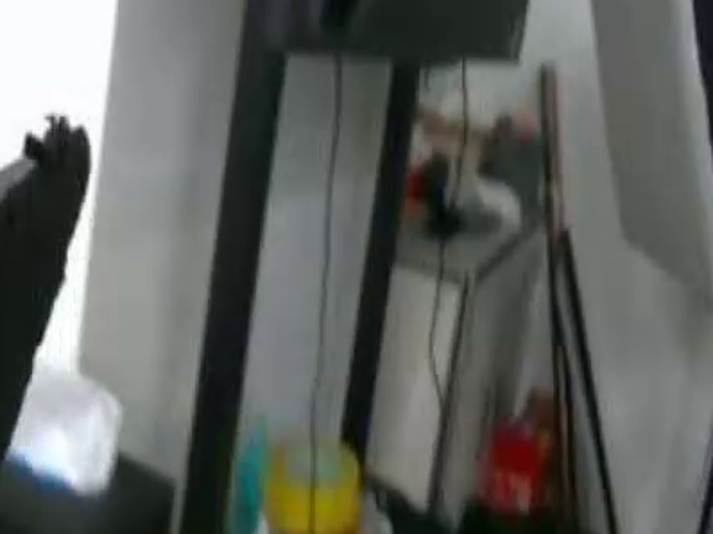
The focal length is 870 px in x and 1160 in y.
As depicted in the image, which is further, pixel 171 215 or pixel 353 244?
pixel 353 244

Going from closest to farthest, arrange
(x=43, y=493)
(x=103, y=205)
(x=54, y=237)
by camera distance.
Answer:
(x=54, y=237) → (x=43, y=493) → (x=103, y=205)

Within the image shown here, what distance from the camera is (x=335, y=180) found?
130.4cm

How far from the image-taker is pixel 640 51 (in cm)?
167.2

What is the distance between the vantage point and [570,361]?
2813mm

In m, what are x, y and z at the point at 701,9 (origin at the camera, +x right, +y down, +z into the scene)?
(0.605, -0.338, 1.482)

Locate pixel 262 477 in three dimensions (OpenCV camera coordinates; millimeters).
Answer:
(-116, 195, 1114)

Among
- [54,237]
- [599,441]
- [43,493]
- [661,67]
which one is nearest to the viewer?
[54,237]

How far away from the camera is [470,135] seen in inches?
102.96

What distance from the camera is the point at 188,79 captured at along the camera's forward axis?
0.951m

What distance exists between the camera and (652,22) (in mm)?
1577

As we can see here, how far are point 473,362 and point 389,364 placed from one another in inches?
12.01

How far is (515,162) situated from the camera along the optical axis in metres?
2.449

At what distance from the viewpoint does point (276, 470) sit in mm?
1108

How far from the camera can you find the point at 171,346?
103.0cm

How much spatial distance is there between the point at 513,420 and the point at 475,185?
0.852m

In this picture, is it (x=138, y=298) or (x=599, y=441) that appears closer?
(x=138, y=298)

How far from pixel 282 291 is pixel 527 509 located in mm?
1695

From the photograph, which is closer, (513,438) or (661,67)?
(661,67)

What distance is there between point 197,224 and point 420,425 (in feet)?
3.275

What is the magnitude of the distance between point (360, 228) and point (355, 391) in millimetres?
221

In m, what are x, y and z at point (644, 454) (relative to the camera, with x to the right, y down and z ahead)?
(0.962, 0.464, 2.930)

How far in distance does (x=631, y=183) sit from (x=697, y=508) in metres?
1.317
